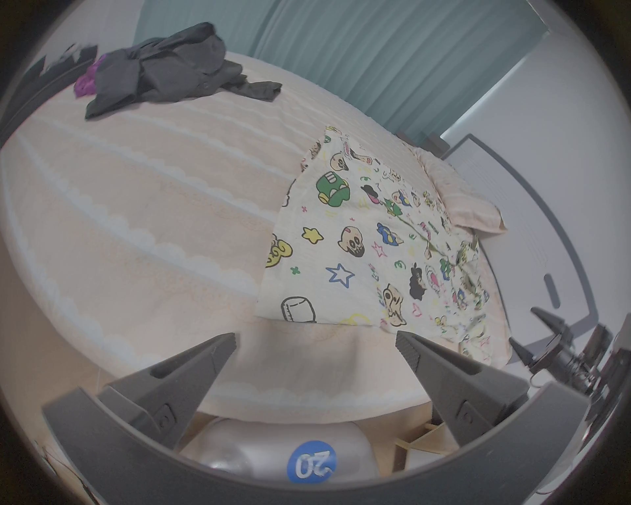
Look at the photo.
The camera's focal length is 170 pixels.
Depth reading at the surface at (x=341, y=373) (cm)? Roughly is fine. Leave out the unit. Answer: 12
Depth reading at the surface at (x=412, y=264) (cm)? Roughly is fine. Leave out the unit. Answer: 24
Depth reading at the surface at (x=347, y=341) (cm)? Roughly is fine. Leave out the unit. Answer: 14
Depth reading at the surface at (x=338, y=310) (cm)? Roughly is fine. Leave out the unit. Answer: 14
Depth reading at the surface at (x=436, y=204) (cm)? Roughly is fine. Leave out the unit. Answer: 52
